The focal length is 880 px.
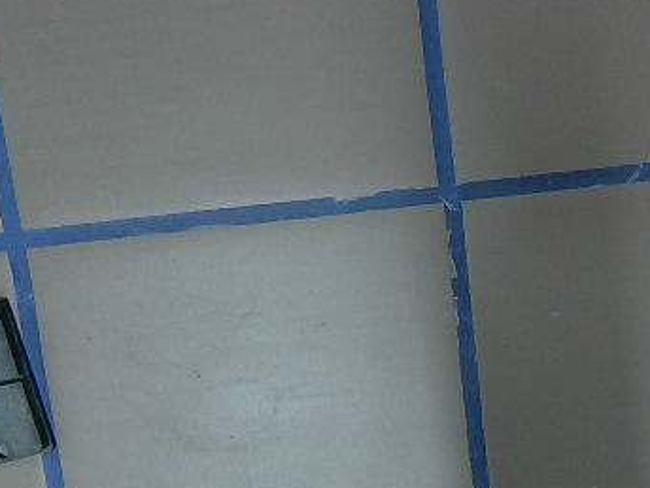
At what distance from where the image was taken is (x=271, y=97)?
48.4 cm

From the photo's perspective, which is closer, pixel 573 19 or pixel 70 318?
pixel 573 19

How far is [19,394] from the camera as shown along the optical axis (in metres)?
0.500

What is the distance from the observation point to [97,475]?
1.672 ft

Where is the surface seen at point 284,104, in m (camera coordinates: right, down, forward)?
(-0.021, -0.075, 0.484)

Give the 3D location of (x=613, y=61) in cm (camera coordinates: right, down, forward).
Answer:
(15.6, -9.9, 46.6)

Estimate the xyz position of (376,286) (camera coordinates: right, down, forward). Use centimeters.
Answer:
(2.9, 2.4, 48.7)

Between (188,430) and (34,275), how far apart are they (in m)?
0.119

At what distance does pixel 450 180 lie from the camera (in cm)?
47.9

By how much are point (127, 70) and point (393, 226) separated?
0.164 metres

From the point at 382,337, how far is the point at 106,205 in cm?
16.7

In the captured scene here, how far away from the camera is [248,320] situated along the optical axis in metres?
0.495

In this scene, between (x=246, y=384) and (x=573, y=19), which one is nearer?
(x=573, y=19)

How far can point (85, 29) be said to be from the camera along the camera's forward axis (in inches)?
19.32

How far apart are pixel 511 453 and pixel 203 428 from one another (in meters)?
0.175

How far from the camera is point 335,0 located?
477 millimetres

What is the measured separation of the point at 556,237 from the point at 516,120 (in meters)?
0.068

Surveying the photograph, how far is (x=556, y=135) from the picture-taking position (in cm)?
47.2

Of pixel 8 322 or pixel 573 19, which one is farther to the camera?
pixel 8 322

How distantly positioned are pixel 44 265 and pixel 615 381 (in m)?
0.324

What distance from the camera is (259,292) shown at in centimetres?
49.3
